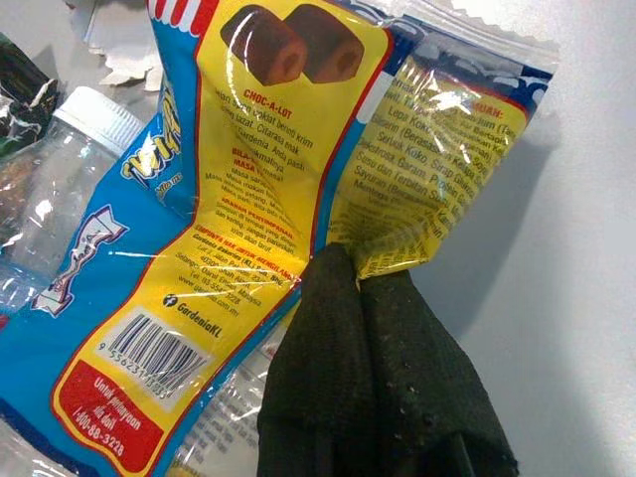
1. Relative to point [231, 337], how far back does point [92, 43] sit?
6.5 centimeters
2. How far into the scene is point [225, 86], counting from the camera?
8.5 centimeters
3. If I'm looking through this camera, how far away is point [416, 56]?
7.6 centimeters
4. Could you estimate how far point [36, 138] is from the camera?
16.7 centimeters
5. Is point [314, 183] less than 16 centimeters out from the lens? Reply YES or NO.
YES
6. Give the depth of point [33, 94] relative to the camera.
16.5 centimeters
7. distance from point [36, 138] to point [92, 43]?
4.7 centimeters
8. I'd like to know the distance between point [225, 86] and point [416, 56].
4.0 centimeters
